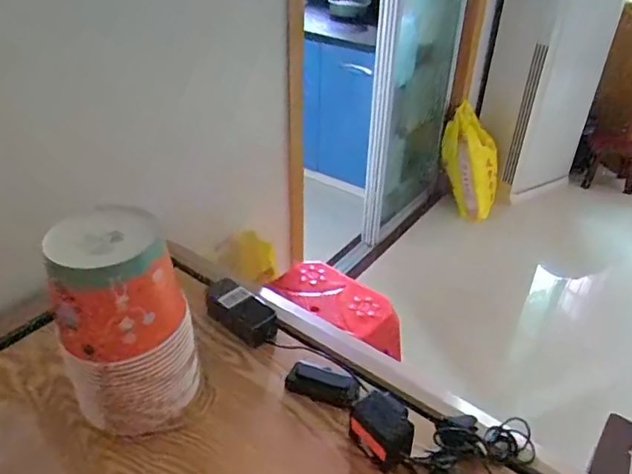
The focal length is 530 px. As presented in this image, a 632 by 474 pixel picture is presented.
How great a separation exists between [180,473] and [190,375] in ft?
0.412

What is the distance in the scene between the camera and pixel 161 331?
65.1 centimetres

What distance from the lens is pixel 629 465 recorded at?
106.1 cm

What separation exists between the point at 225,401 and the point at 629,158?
8.057 ft

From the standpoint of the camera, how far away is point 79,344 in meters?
0.618

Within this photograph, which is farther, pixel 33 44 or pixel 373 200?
pixel 373 200

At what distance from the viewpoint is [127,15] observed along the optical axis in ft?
3.821

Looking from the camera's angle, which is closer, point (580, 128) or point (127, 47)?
point (127, 47)

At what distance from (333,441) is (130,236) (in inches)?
14.53

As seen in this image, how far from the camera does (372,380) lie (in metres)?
0.789

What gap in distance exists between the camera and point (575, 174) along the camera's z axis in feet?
8.366

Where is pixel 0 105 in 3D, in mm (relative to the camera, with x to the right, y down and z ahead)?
(-644, -269, 1118)

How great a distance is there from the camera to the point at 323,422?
0.726 m

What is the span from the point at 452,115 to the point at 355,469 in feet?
5.680

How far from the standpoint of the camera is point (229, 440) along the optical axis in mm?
707

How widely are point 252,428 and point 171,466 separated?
110 millimetres

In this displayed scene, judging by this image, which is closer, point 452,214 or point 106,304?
point 106,304

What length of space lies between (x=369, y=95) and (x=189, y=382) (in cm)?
168.7

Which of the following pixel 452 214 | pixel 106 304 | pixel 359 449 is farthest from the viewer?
pixel 452 214

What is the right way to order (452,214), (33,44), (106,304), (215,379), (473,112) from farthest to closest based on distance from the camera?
(452,214), (473,112), (33,44), (215,379), (106,304)

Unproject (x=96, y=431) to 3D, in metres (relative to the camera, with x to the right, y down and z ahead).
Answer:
(-0.280, 0.249, 0.694)

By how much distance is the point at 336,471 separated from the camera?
0.677 m

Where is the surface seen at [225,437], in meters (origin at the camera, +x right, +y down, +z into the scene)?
(-0.119, 0.265, 0.710)
